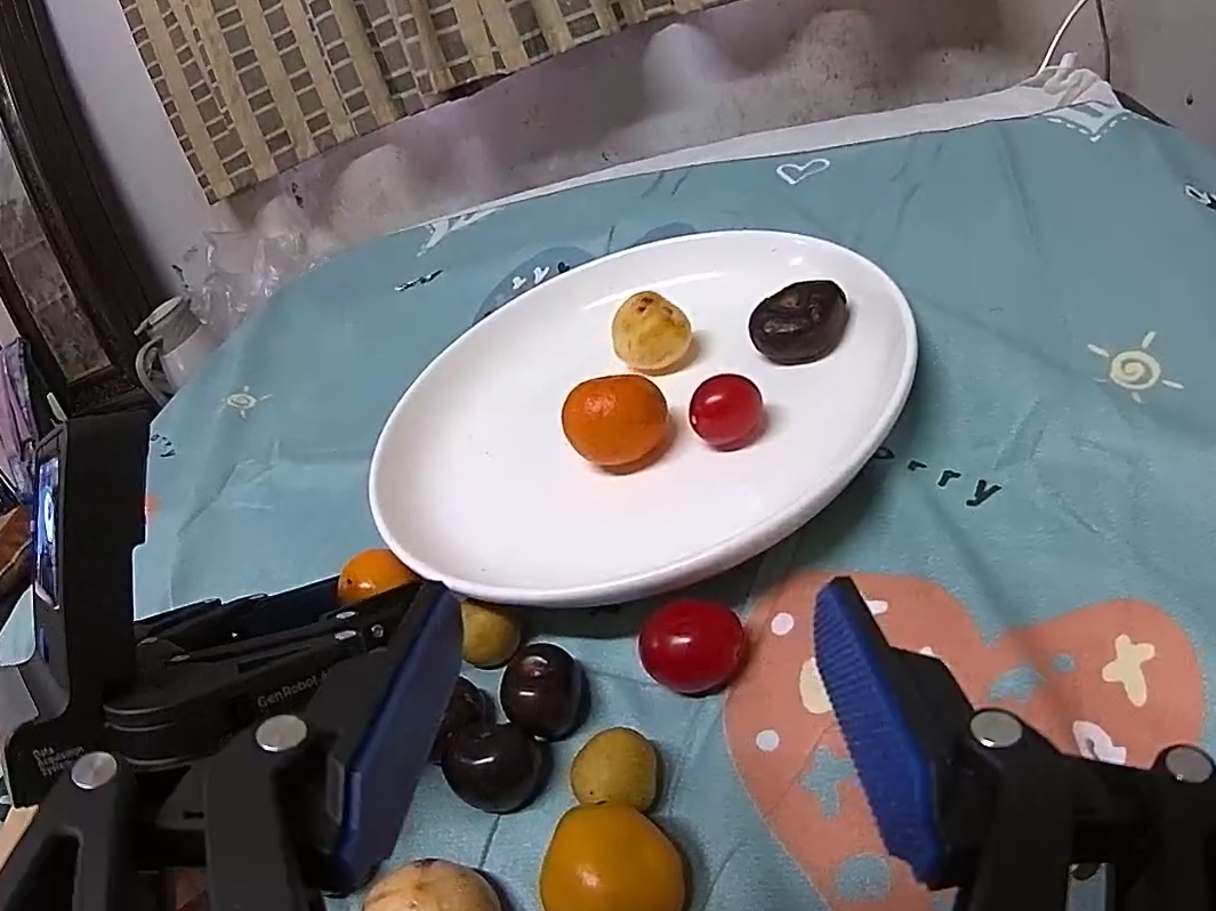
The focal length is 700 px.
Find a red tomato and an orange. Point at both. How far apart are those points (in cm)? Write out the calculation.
Red tomato: pixel (693, 645), depth ~ 20.6 cm
Orange: pixel (617, 418), depth ~ 28.7 cm
Gap in the image plane ~ 7.4 cm
Depth gap = 28.7 - 20.6 = 8.1 cm
Total distance = sqrt(gap in the image plane**2 + depth gap**2) = sqrt(7.4**2 + 8.1**2) = 11.0 cm
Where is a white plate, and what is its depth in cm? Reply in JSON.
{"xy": [483, 500], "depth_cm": 31.9}
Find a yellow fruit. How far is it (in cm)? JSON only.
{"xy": [610, 877], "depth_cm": 14.5}
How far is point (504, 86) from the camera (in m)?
1.069
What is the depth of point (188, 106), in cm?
108.7
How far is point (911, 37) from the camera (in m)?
0.891
